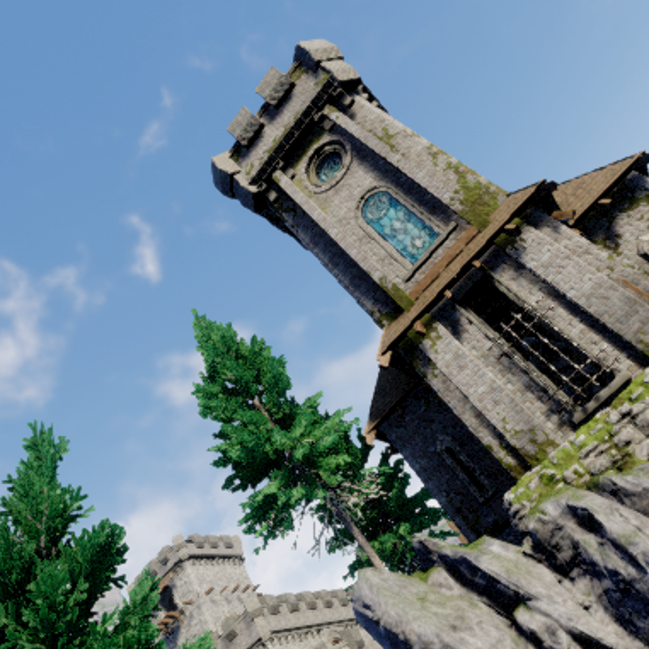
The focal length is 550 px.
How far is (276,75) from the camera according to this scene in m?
25.2

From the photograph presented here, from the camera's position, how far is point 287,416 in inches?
756

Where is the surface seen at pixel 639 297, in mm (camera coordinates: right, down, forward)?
(7960, -662, 14272)

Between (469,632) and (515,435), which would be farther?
(515,435)

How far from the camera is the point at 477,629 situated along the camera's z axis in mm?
11519

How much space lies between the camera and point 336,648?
49.4 meters

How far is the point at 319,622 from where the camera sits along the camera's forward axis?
54366 millimetres

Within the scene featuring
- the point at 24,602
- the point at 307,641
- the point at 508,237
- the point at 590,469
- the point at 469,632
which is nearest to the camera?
the point at 24,602

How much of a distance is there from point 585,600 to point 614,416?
14.8 feet

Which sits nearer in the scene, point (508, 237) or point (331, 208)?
point (508, 237)

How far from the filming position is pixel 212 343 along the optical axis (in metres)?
20.9

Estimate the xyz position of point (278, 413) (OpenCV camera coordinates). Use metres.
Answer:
(-1.76, 3.33, 20.16)

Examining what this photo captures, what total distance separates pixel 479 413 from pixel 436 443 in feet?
12.9

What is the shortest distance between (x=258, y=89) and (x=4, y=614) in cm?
2389

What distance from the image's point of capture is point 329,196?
22.2m

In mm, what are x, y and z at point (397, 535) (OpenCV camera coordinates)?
(2609, 7666, 19472)

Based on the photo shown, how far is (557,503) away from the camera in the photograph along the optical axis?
11857 millimetres

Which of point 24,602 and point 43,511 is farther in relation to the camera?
point 43,511

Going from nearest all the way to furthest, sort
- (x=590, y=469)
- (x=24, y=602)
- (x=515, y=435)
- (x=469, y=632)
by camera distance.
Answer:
1. (x=24, y=602)
2. (x=469, y=632)
3. (x=590, y=469)
4. (x=515, y=435)

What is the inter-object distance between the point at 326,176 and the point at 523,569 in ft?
54.6

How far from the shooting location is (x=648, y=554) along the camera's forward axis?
9.67 meters

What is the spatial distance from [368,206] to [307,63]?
8.39m

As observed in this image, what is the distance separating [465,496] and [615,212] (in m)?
10.5
